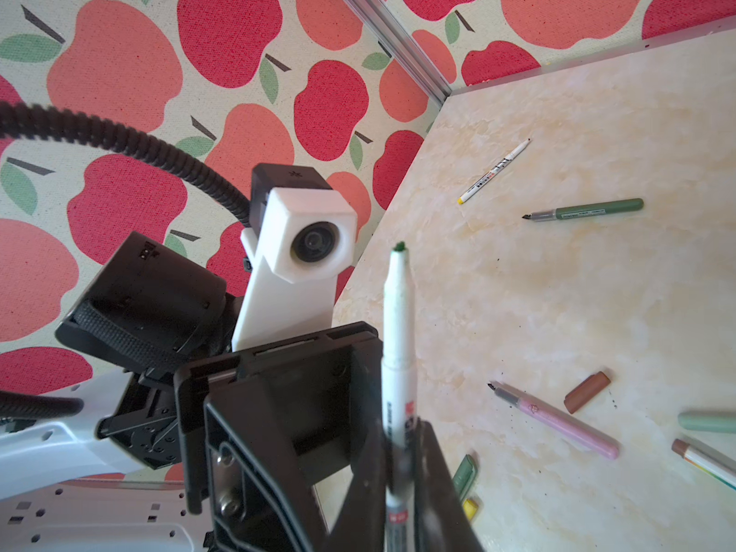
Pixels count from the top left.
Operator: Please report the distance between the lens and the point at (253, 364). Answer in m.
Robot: 0.143
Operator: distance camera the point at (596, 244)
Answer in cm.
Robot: 29.3
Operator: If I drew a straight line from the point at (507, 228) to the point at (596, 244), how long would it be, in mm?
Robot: 112
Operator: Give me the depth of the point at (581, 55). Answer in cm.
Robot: 41.8
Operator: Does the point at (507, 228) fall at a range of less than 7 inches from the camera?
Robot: No
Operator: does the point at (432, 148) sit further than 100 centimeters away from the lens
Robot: No
